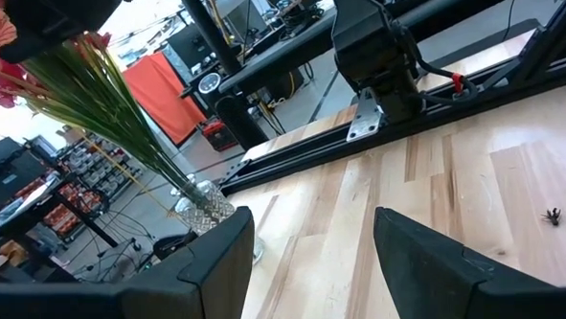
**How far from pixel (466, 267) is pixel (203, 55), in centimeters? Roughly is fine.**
418

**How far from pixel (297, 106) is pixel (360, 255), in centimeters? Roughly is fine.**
355

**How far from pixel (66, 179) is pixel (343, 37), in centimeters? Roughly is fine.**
310

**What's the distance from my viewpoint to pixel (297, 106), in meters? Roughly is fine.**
3.77

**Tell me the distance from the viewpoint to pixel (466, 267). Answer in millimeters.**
63

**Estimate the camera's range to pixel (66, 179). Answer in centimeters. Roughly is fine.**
273

